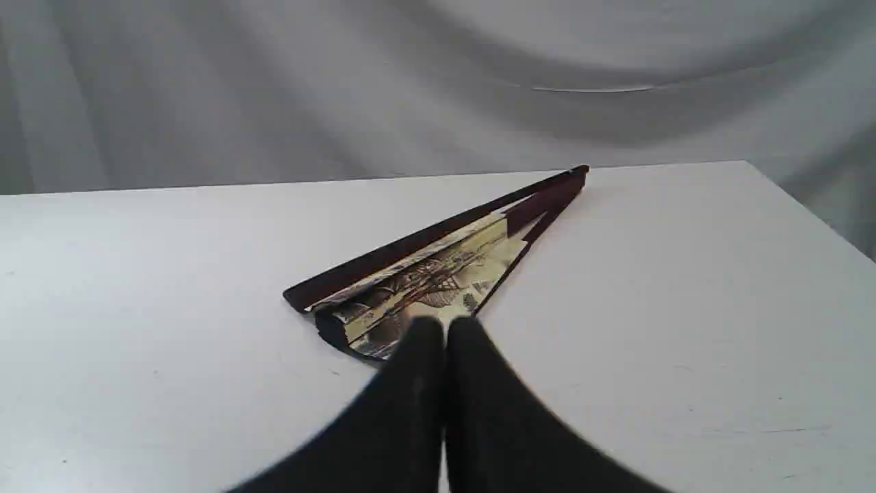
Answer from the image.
- Robot, is the folding fan located at (438,274) under 79cm from your finger tips?
- Yes.
